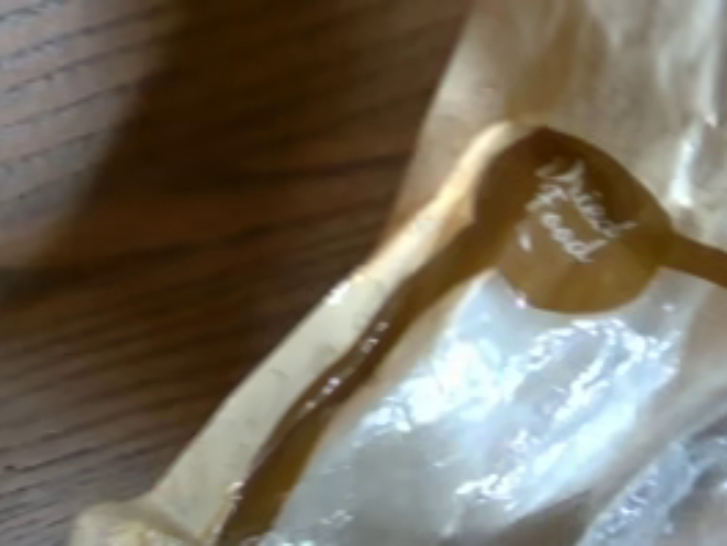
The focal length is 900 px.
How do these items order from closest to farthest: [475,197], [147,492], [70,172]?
[70,172], [147,492], [475,197]

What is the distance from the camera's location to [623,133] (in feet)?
0.88

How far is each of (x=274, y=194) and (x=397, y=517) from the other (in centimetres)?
9.1

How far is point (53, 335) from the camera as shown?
0.18 meters

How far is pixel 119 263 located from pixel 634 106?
0.16 meters

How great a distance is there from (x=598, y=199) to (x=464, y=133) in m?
0.05

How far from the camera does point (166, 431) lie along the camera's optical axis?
20.3 centimetres

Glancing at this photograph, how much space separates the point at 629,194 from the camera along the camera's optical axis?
269mm

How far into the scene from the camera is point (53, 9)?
6.85 inches

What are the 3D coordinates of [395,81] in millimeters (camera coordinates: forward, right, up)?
(218, 7, 45)

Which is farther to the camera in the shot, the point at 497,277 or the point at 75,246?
the point at 497,277

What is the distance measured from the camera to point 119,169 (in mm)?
186

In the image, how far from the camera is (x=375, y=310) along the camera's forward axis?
0.740ft

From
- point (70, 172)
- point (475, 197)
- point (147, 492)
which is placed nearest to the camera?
point (70, 172)

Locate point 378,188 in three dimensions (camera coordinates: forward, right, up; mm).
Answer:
(221, 3, 20)

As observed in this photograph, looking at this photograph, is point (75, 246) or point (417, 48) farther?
point (417, 48)

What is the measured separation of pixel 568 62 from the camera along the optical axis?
0.25 meters

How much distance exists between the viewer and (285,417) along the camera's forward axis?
0.711ft

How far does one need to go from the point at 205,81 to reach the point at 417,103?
2.17 inches

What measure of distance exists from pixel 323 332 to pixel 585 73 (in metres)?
0.10

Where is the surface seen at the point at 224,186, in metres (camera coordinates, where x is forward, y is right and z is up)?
(0.200, -0.032, 0.019)

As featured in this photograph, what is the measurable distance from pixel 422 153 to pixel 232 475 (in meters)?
0.09

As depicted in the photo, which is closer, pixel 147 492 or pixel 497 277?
pixel 147 492
